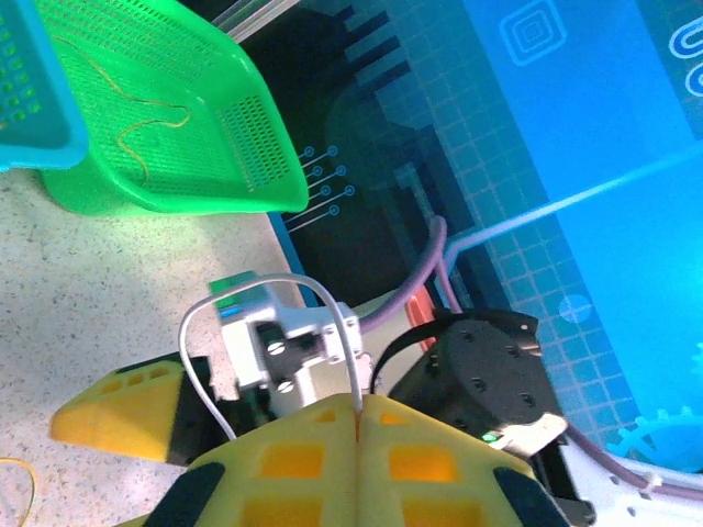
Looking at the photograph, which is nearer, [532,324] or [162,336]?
[162,336]

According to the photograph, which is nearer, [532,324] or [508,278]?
[532,324]

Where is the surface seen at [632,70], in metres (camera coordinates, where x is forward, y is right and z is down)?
(0.571, 0.379, -0.259)

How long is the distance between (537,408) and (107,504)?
0.31 meters

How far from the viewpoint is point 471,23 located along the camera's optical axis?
2.065ft

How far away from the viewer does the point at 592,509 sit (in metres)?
0.25

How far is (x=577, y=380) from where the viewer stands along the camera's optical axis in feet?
2.12

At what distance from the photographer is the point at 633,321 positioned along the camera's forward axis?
0.61m

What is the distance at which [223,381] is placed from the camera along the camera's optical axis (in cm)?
47.0

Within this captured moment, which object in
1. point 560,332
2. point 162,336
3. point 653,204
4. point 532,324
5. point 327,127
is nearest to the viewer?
point 162,336

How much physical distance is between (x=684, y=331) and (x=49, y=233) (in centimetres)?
76.7

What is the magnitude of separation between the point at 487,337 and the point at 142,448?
0.634ft

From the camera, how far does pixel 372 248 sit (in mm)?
724

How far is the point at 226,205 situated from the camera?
42.9 cm

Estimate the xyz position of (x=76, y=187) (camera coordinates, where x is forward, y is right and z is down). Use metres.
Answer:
(0.345, -0.224, -0.062)

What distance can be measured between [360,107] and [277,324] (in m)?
0.60

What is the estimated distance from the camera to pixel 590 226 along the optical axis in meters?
0.61

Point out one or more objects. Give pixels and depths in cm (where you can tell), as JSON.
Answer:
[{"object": "grey wire", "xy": [250, 283]}, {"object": "green basket", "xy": [177, 122], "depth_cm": 56.7}]
